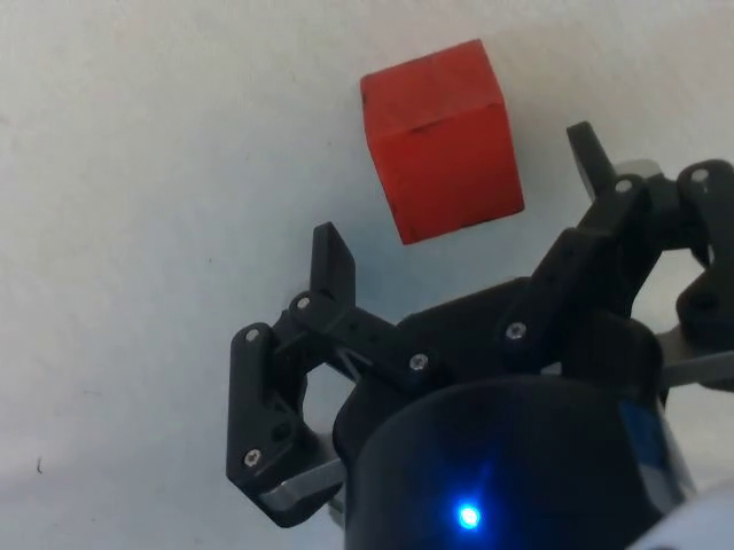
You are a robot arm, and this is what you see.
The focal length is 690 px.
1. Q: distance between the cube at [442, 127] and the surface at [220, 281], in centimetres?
15.1
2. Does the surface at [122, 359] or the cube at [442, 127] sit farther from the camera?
surface at [122, 359]
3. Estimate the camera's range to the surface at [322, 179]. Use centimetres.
30.8
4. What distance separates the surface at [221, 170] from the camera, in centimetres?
30.2
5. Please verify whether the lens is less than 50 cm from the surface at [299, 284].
Yep.
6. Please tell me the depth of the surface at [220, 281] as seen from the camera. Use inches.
13.5
